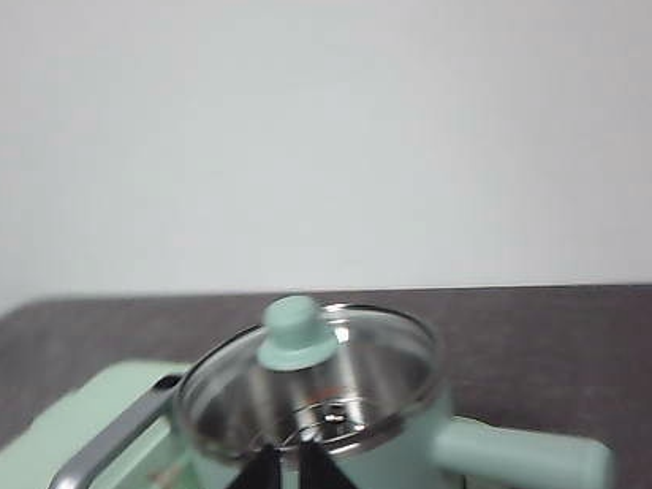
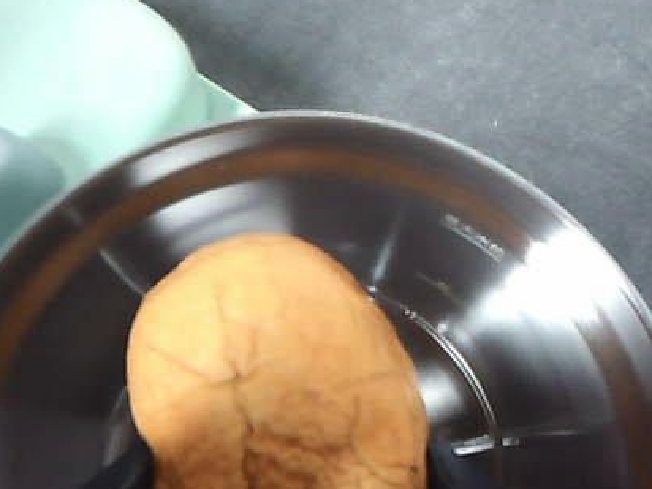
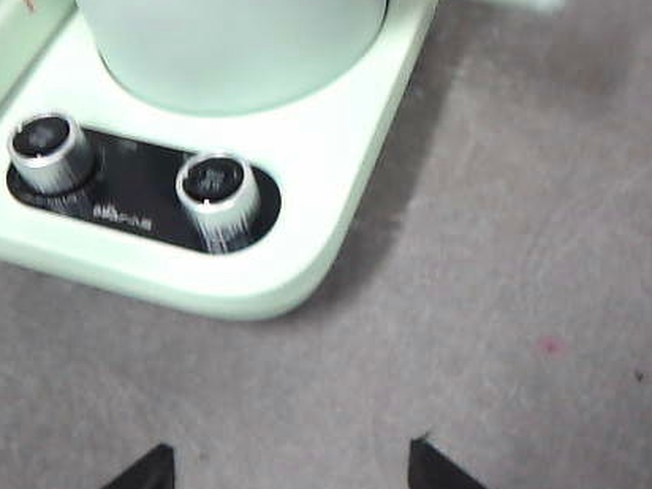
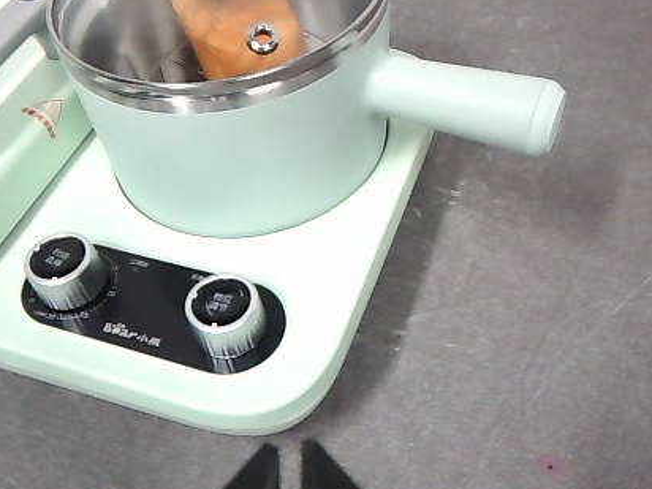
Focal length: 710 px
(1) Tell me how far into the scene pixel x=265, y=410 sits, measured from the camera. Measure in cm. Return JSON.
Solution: {"estimate_cm": 29.3}
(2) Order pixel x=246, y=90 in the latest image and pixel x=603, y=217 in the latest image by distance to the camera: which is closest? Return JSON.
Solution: {"estimate": "pixel x=246, y=90 in the latest image"}
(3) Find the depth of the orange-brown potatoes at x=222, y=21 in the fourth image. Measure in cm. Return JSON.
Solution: {"estimate_cm": 33.1}
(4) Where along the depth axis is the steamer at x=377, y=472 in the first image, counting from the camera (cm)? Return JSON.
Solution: {"estimate_cm": 34.8}
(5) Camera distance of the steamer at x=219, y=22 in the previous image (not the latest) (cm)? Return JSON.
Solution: {"estimate_cm": 29.9}
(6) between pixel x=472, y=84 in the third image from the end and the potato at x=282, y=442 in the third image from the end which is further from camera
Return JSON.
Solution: {"estimate": "pixel x=472, y=84 in the third image from the end"}
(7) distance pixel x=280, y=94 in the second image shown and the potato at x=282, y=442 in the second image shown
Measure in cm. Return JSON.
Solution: {"estimate_cm": 23.0}
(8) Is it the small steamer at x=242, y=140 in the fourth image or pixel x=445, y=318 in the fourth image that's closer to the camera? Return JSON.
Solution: {"estimate": "small steamer at x=242, y=140 in the fourth image"}
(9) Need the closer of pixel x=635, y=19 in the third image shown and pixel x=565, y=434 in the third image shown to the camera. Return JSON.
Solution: {"estimate": "pixel x=565, y=434 in the third image shown"}
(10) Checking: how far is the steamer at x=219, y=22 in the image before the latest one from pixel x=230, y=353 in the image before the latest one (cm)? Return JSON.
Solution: {"estimate_cm": 14.7}
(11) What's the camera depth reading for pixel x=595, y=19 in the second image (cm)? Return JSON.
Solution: {"estimate_cm": 32.9}
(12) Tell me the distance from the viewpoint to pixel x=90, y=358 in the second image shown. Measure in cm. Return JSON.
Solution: {"estimate_cm": 16.2}
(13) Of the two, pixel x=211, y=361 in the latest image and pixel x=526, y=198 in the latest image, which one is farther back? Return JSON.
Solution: {"estimate": "pixel x=526, y=198 in the latest image"}
